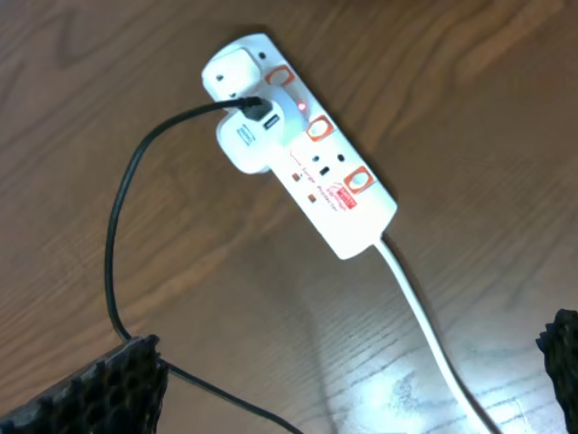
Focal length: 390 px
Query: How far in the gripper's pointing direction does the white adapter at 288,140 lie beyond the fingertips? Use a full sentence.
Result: The remaining forward travel before the fingers are even with the white adapter at 288,140 is 22.6 cm.
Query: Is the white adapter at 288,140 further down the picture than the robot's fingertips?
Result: No.
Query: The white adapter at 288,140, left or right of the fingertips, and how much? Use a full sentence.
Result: To be in line with the white adapter at 288,140, the fingertips should slide 3.9 cm left.
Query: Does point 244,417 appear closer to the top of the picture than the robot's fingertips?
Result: No.
